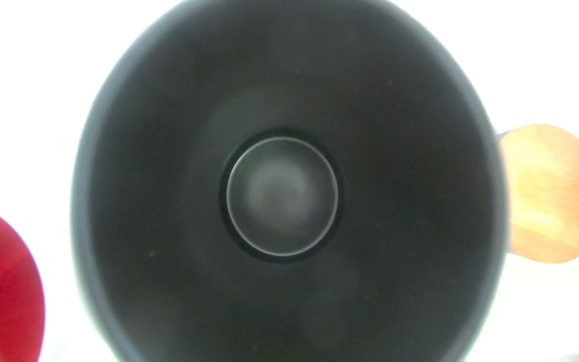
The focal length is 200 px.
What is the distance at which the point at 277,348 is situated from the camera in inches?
2.48

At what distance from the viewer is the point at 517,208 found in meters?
0.162

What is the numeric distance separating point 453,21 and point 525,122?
0.106 m

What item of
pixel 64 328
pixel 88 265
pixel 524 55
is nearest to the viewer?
pixel 88 265

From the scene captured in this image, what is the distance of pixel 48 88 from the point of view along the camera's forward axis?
0.165m

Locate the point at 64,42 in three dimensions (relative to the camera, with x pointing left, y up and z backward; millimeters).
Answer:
(182, 111, -168)

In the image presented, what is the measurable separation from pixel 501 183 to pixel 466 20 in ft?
0.701

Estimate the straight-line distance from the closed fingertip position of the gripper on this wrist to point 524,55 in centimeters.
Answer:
28.7

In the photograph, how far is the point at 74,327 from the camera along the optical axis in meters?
0.151

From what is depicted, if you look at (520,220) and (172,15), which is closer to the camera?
(172,15)

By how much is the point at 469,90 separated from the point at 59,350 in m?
0.278

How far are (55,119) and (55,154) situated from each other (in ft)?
0.088

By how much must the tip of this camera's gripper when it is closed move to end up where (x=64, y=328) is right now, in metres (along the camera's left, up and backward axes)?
(0.163, -0.049, -0.057)

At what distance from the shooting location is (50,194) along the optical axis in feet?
0.519

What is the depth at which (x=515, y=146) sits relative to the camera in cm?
16.6

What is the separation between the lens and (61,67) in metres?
0.166

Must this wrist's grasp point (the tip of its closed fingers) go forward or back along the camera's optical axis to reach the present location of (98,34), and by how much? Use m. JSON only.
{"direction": "forward", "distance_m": 0.075}

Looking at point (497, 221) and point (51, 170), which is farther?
point (51, 170)

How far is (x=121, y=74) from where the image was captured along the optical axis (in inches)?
2.21

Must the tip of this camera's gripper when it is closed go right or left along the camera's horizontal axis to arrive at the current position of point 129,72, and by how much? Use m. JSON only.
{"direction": "left", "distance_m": 0.042}

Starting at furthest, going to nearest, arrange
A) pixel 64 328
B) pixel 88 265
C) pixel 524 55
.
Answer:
pixel 524 55, pixel 64 328, pixel 88 265

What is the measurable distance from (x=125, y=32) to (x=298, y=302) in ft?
0.771

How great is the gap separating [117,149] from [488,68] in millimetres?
278

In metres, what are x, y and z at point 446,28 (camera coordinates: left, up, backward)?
(-0.147, 0.133, -0.184)

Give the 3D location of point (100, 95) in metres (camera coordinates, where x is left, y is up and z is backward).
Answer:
(0.050, 0.023, -0.055)

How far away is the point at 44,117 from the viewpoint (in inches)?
6.41

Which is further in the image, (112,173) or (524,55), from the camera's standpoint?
(524,55)
